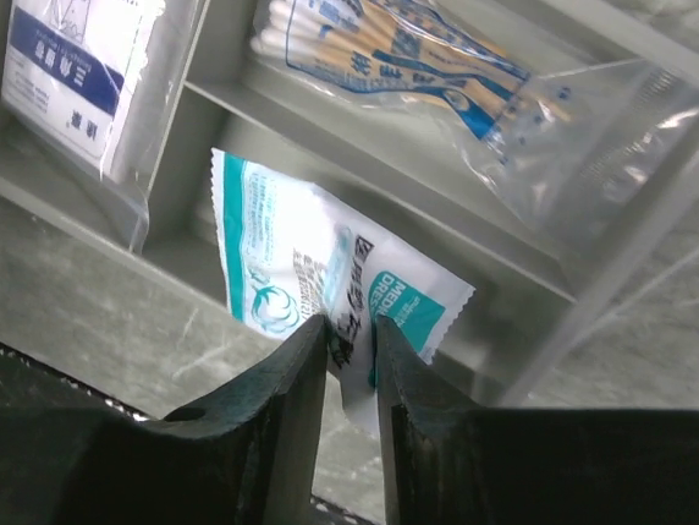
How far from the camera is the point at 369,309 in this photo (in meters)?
0.143

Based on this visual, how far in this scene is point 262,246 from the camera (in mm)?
146

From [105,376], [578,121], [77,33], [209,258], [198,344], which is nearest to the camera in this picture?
[578,121]

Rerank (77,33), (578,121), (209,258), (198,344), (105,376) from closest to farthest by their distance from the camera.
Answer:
1. (578,121)
2. (77,33)
3. (209,258)
4. (198,344)
5. (105,376)

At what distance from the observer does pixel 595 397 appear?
0.192 m

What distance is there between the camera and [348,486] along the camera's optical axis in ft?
0.788

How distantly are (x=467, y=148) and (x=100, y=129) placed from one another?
0.399 ft

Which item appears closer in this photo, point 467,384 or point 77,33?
point 77,33

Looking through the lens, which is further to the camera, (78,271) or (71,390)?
(71,390)

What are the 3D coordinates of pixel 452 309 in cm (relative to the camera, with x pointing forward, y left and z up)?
(14.6, -3.2, -1.4)

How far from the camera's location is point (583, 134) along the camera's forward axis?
138mm

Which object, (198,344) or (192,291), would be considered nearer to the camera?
(192,291)

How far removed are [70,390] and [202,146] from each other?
0.165 metres

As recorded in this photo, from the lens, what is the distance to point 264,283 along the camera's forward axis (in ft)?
0.498

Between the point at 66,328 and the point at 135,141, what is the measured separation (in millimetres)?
133

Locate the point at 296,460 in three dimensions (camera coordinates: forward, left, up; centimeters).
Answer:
(8.0, 0.9, -3.3)

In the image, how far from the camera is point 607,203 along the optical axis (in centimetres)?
14.1

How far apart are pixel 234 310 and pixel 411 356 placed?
0.075 metres

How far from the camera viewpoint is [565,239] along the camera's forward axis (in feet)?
0.523

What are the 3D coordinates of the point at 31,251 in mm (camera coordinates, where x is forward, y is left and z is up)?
(235, 153, 5)

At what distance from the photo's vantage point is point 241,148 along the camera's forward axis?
0.191 metres

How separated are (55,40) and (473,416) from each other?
0.188 metres

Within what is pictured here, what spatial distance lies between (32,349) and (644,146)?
0.953ft
